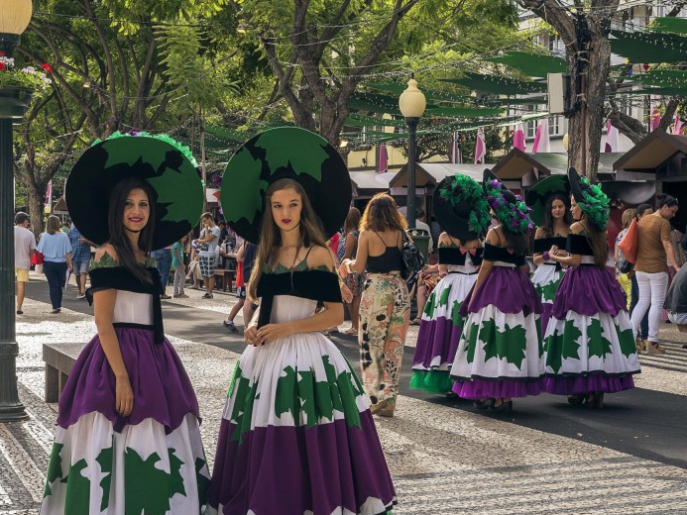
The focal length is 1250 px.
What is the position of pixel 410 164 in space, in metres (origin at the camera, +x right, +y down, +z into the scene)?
(1.04, -1.43, 19.28)

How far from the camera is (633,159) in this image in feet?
61.9

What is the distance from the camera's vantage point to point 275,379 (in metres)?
5.11

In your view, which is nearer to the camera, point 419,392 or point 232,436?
point 232,436

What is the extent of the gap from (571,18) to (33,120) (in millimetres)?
28461

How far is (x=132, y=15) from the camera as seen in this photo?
27469 millimetres

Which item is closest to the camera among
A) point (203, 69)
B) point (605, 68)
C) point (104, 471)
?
point (104, 471)

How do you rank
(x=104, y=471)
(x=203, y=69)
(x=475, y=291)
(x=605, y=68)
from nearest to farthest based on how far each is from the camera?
(x=104, y=471), (x=475, y=291), (x=605, y=68), (x=203, y=69)

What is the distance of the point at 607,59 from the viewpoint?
1707cm

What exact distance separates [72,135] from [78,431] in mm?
38261

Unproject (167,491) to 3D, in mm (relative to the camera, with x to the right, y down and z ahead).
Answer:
(-696, 925, 4937)

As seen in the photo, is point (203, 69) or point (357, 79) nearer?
point (357, 79)

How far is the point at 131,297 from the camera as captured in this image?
5.18 meters

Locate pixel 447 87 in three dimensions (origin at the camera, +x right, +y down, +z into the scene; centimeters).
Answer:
(237, -387, 2836)

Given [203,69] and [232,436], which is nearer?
[232,436]

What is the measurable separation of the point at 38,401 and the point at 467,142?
3626cm

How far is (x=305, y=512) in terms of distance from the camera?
496cm

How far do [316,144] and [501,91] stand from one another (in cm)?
2040

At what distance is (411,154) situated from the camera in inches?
747

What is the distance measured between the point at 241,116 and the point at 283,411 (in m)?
31.9

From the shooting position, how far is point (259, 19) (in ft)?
75.9

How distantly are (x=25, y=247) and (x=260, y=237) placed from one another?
16235 millimetres

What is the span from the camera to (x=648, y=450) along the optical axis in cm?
815
